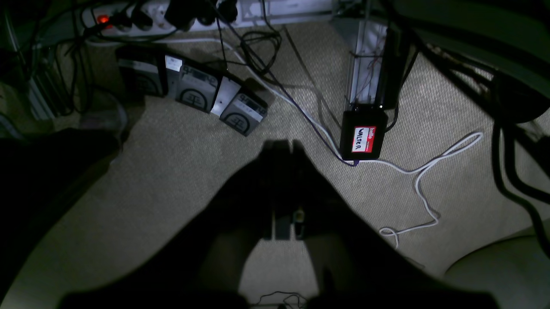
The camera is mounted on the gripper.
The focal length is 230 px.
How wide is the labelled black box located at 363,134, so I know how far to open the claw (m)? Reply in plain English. Probably around 0.103 m.
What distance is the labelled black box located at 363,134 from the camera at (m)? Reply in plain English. Roughly 0.578 m.
